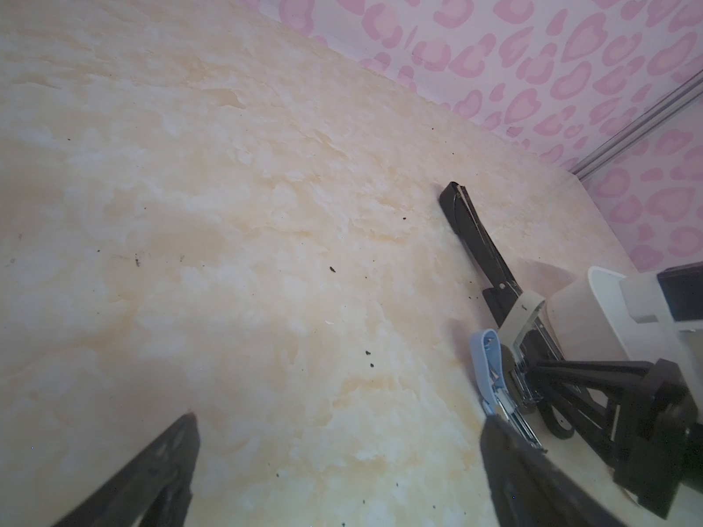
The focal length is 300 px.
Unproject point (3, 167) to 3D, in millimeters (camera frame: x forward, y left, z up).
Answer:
(178, 225, 58)

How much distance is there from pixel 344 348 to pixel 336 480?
81 millimetres

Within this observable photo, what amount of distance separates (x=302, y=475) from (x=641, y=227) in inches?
35.29

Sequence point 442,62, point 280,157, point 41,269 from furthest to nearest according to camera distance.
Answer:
1. point 442,62
2. point 280,157
3. point 41,269

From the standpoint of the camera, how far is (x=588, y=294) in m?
0.350

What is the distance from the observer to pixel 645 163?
72.0 cm

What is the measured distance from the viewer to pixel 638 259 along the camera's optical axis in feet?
2.316

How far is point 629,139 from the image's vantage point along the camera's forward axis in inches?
28.86

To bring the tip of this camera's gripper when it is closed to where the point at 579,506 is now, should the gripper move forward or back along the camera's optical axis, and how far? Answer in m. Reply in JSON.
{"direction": "back", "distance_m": 0.032}

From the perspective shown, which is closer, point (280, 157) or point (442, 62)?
point (280, 157)

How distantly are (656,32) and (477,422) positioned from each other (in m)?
0.759

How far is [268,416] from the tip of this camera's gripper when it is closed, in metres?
0.111

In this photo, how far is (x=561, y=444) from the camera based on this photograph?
0.300m

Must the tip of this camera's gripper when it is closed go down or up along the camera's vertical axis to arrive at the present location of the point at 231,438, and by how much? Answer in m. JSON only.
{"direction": "down", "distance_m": 0.046}

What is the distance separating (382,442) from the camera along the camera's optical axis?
8.39 inches

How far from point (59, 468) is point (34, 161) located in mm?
183

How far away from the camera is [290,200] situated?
282mm

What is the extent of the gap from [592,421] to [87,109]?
19.04 inches

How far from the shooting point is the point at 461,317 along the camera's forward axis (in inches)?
12.55

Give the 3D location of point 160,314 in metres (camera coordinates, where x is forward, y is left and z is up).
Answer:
(0.183, 0.123, -0.030)

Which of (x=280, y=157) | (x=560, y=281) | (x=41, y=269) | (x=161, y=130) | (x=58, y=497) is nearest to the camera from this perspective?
(x=58, y=497)

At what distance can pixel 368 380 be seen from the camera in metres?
0.231

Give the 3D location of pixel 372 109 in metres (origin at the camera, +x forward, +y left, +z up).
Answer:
(0.450, -0.030, 0.220)

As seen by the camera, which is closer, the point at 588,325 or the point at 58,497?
the point at 58,497

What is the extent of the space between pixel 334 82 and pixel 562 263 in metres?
0.454

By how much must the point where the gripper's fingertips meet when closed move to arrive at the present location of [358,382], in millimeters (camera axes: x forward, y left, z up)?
(132, -10, -35)

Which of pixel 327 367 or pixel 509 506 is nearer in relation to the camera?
pixel 509 506
